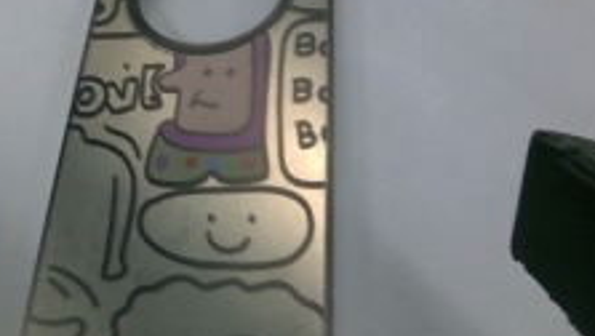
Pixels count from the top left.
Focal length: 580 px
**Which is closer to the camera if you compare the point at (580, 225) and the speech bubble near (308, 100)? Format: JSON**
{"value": "point at (580, 225)"}

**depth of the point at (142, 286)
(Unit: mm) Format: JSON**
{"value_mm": 152}

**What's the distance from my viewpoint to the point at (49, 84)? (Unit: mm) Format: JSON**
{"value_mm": 187}

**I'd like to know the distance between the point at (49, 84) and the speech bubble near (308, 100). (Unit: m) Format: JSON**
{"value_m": 0.090}

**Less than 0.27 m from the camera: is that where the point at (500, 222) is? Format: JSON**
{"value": true}

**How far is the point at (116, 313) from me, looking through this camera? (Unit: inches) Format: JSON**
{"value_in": 5.9}

